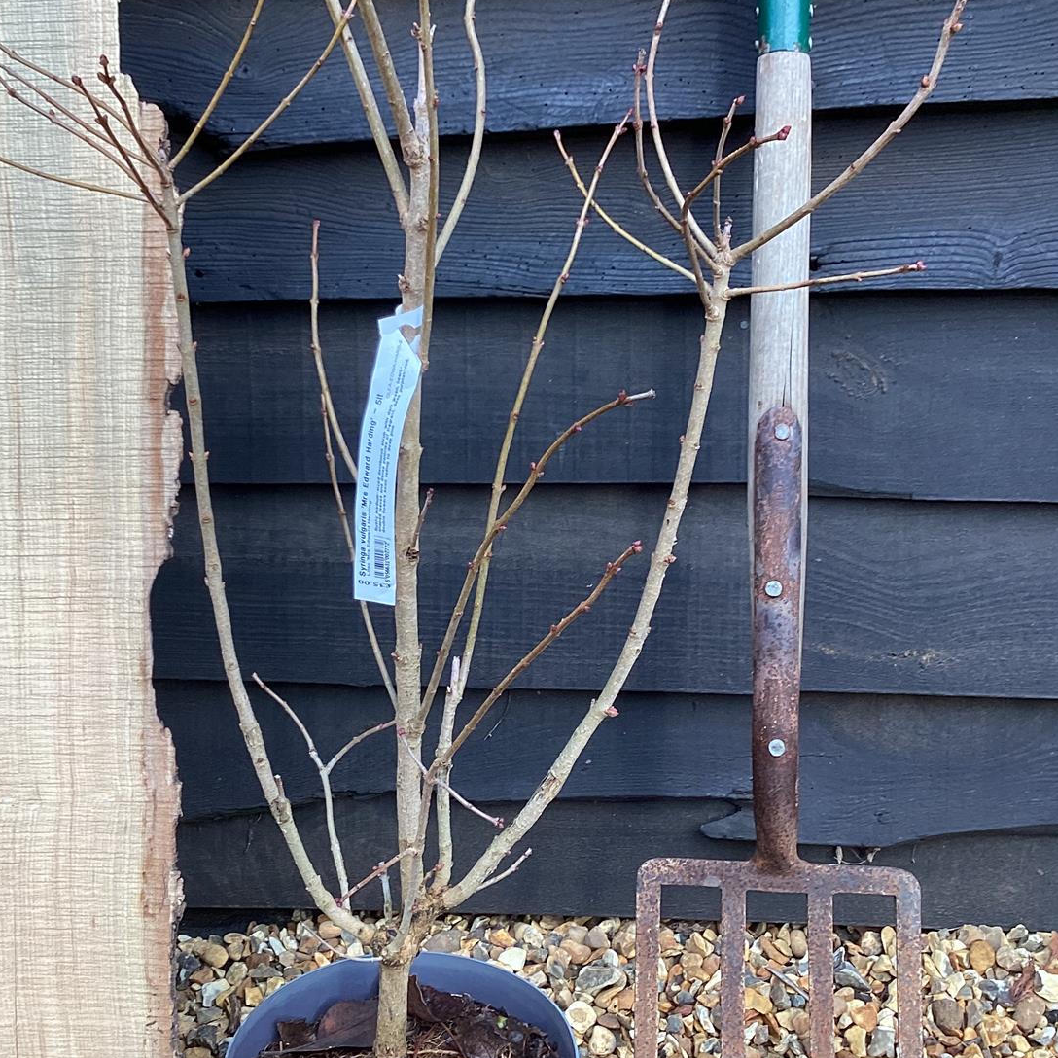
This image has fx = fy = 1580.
What is the maximum extent of the plant label tag near [382, 451]? Reply in plain English.

Somewhere around 170 millimetres.

What's the grasp width for the plant label tag near [382, 451]? Reply in plain English.

It's about 21 millimetres across.

How far would I have to move to get from the garden fork near [781, 605] to the plant label tag near [382, 451] in a straight line? Reply in plain English.

I'd say 349 millimetres.

